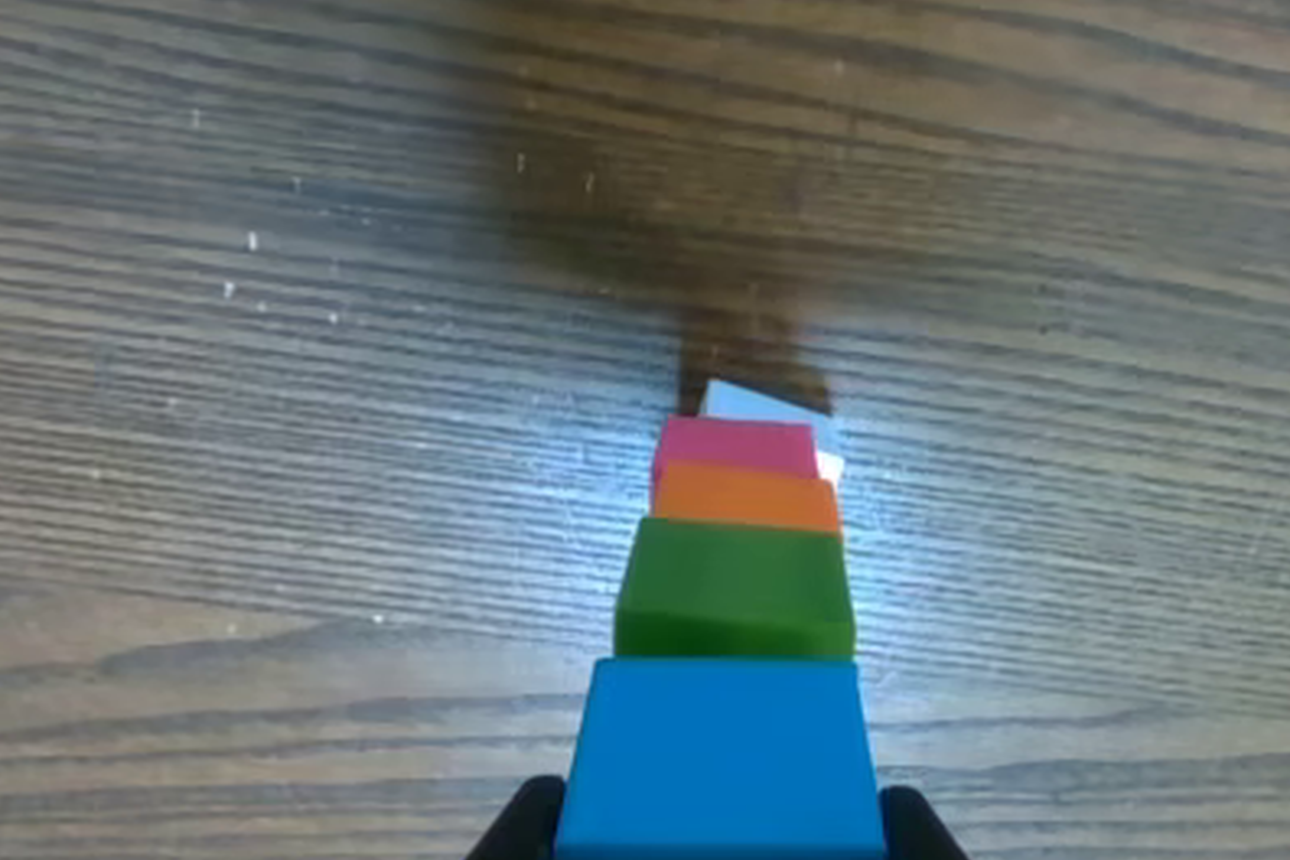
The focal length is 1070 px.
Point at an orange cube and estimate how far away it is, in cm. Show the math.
Position in the image: (715, 493)
Opposite edges: (657, 488), (835, 504)
Apparent span = √((835 - 657)² + (504 - 488)²) = 179 px
True span ≈ 2.4 cm
Depth = focal length · true span / apparent span = 1070 · 2.4 / 179 = 14.3 cm
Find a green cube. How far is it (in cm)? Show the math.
Position in the image: (737, 587)
Opposite edges: (623, 587), (845, 587)
Apparent span = 845 - 623 = 222 px
True span ≈ 2.5 cm
Depth = focal length · true span / apparent span = 1070 · 2.5 / 222 = 12.0 cm
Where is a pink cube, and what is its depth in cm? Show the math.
Position in the image: (760, 444)
Opposite edges: (657, 453), (813, 443)
Apparent span = √((813 - 657)² + (453 - 443)²) = 156 px
True span ≈ 2.5 cm
Depth = focal length · true span / apparent span = 1070 · 2.5 / 156 = 17.1 cm
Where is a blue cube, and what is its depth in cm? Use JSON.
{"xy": [724, 842], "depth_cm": 8.1}
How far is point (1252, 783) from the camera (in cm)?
23.9
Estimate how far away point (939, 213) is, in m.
0.198
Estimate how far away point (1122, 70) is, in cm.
18.8
